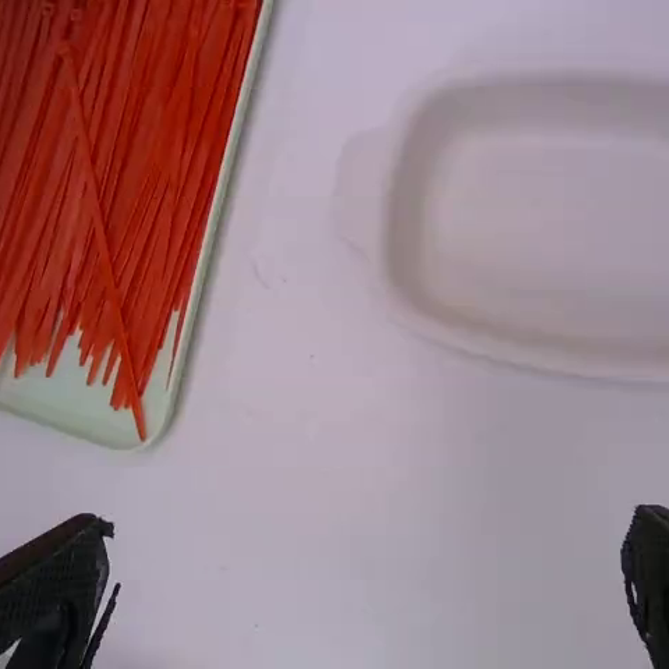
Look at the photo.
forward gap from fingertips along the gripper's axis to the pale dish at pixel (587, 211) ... 216 millimeters
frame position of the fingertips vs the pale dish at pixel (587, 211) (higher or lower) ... lower
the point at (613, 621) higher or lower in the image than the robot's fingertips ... lower
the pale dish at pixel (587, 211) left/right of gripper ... right
